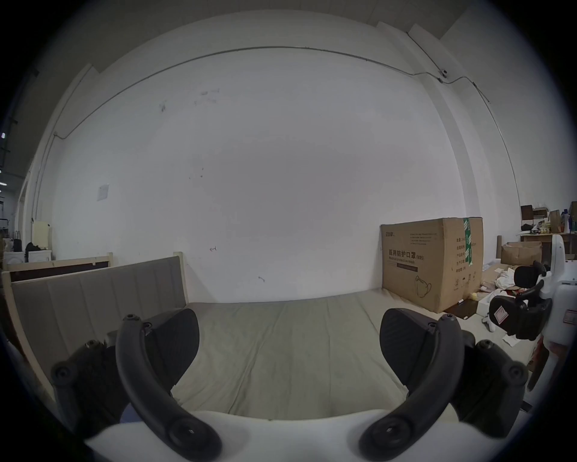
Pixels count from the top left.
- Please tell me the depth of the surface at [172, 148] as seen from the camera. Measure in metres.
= 1.116
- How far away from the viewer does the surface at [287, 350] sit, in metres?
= 0.559
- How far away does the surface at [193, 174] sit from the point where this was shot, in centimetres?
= 112.4
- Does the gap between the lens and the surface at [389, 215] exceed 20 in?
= yes
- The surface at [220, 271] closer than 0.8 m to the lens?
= no
